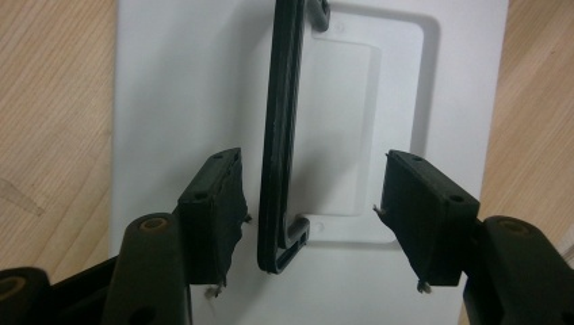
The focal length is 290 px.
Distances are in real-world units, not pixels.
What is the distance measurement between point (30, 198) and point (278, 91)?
151 mm

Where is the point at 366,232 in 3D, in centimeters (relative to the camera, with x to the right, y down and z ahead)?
(4.2, 3.7, 15.5)

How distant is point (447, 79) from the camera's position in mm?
149

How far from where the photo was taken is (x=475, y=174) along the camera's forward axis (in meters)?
0.155

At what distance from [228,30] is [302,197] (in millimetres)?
89

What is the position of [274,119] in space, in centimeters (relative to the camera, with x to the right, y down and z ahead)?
(-0.4, -1.4, 9.3)

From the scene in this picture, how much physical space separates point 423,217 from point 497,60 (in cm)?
12.1

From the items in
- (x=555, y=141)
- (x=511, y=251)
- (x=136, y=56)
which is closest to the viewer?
(x=511, y=251)

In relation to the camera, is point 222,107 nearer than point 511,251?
No

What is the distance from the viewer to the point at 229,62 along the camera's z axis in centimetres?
14.2

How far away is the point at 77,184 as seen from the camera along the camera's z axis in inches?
6.08

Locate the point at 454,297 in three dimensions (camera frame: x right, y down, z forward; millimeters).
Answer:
(92, 74, 161)

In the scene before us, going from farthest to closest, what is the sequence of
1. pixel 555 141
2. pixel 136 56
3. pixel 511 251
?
pixel 555 141 → pixel 136 56 → pixel 511 251

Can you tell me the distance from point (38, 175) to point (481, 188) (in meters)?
0.245

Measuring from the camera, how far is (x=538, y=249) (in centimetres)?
6.1

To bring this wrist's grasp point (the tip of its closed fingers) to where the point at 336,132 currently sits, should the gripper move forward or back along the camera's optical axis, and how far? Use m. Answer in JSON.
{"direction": "forward", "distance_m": 0.035}

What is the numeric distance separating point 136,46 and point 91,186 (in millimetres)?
77

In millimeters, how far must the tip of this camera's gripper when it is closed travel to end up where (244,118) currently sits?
53

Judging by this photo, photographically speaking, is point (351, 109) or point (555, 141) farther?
point (555, 141)

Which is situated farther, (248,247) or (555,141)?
(555,141)

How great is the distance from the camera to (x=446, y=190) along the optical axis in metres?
0.077

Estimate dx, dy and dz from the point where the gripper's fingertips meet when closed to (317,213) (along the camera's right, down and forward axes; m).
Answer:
(0.006, 0.018, 0.038)

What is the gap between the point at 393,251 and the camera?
0.509ft

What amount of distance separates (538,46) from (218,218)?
7.92 inches

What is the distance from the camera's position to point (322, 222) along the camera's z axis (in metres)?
0.152

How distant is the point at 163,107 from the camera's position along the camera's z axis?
5.58 inches

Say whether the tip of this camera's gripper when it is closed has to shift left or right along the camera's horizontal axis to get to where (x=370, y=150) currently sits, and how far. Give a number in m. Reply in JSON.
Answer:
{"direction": "right", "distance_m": 0.033}
